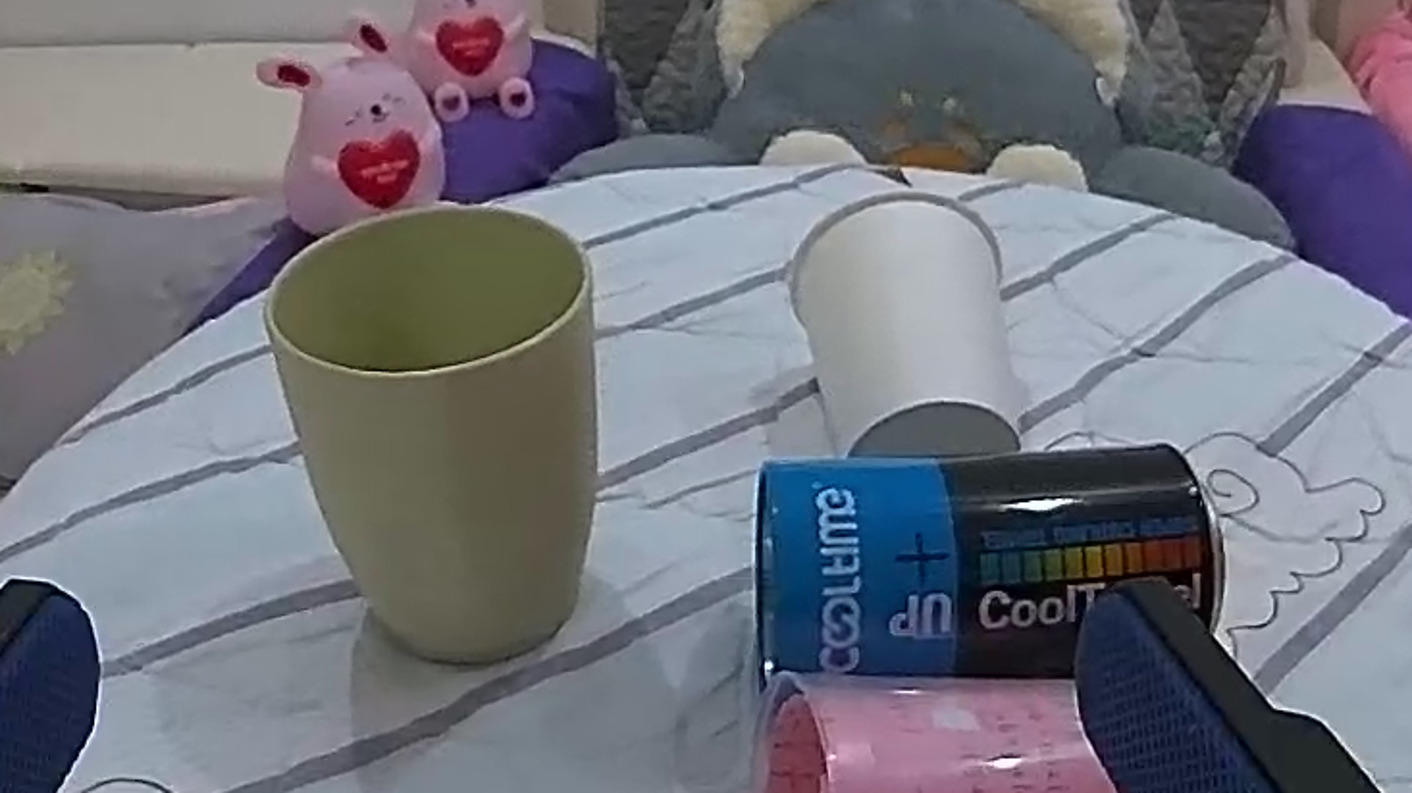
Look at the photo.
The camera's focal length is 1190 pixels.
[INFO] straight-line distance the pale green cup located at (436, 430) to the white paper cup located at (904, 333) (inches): 5.8
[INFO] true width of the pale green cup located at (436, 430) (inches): 2.7
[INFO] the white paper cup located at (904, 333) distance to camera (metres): 0.333
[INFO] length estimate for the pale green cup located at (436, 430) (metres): 0.121
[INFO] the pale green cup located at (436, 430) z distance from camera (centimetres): 25.4
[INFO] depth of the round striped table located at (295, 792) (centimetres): 26.0
